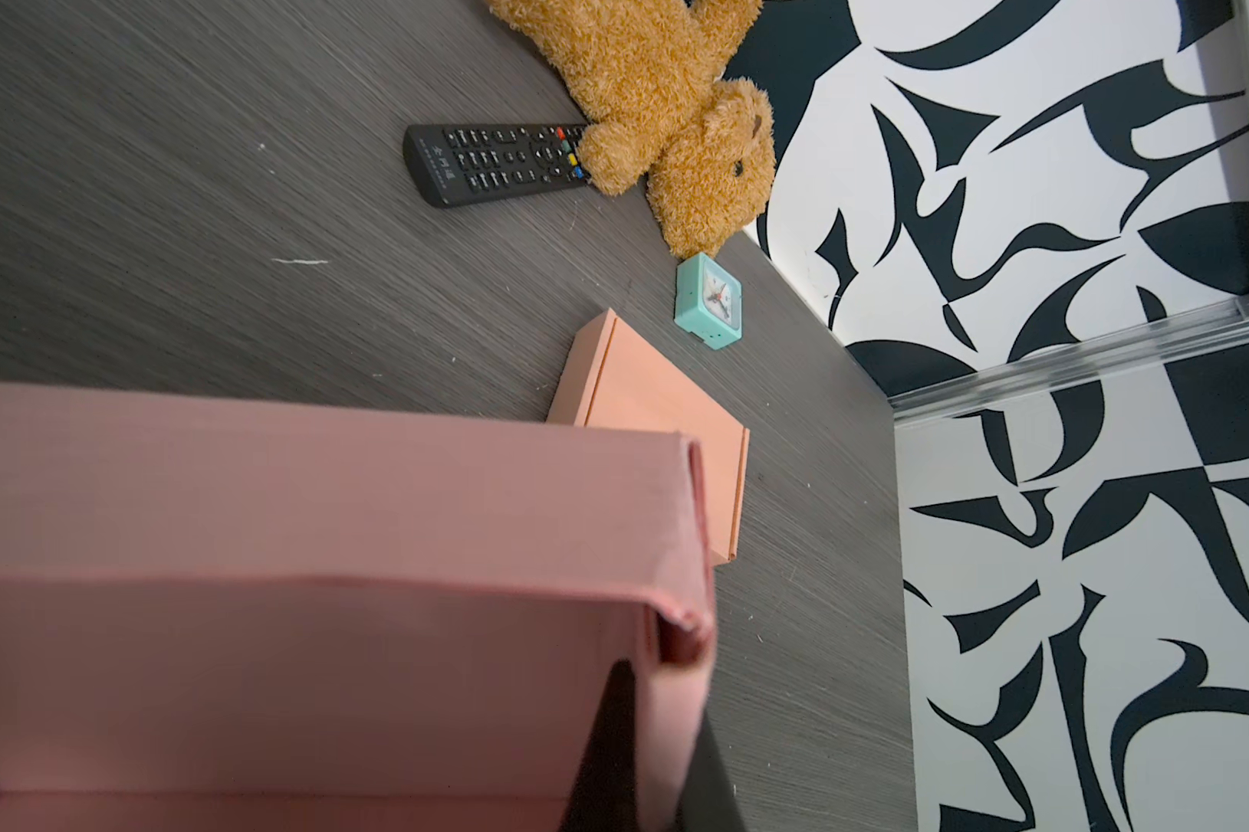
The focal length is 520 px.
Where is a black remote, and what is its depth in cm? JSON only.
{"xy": [471, 164], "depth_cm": 31.2}
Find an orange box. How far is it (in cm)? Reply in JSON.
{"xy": [624, 391], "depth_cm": 32.4}
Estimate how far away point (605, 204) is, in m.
0.425
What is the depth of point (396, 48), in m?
0.323
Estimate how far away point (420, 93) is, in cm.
32.7
